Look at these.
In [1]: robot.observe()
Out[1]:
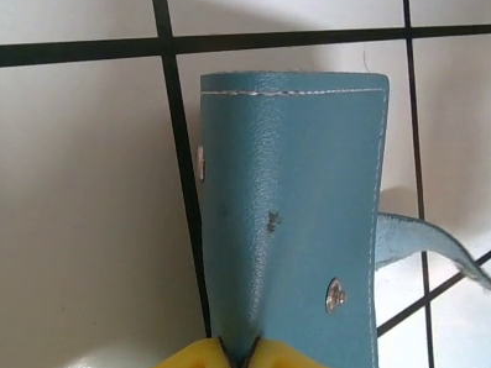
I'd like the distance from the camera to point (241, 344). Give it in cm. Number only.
8.5

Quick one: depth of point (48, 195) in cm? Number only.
9.4

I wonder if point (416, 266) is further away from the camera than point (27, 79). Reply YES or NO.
YES

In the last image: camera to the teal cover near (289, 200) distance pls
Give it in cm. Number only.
8.5

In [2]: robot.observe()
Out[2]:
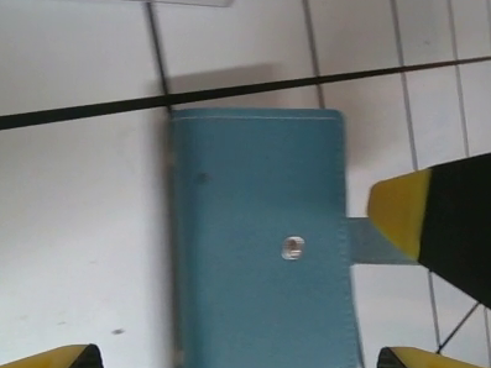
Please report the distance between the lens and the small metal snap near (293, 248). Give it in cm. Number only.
18.3

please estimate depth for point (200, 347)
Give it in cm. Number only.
16.8

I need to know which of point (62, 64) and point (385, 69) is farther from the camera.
point (385, 69)

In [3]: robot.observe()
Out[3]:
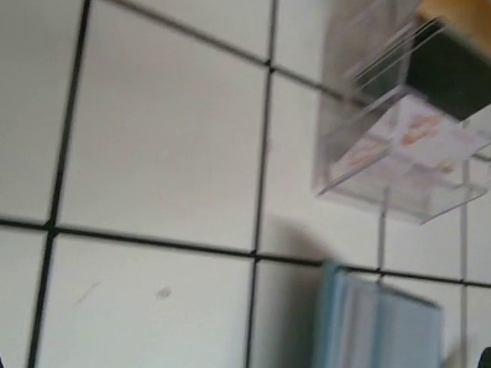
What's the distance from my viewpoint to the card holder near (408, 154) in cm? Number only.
28.3

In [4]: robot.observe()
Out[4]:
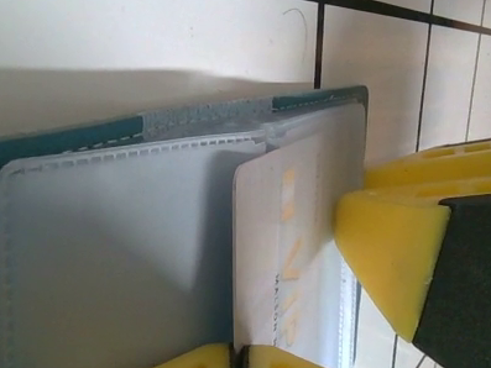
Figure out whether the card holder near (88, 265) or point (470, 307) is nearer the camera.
card holder near (88, 265)

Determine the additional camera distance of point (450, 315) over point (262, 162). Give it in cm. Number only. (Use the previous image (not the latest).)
9.4

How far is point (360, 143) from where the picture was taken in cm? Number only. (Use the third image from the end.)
28.1

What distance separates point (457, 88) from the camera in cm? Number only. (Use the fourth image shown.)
26.8

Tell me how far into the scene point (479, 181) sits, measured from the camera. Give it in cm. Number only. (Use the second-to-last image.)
38.9

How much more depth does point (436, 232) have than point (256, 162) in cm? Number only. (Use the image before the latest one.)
9.8

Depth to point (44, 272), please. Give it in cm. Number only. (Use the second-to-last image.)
17.6

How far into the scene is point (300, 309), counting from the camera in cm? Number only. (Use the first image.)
9.6

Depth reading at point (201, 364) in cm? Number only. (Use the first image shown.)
8.1

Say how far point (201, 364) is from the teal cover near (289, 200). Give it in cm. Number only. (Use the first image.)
3.2

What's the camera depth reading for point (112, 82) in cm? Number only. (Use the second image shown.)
16.3

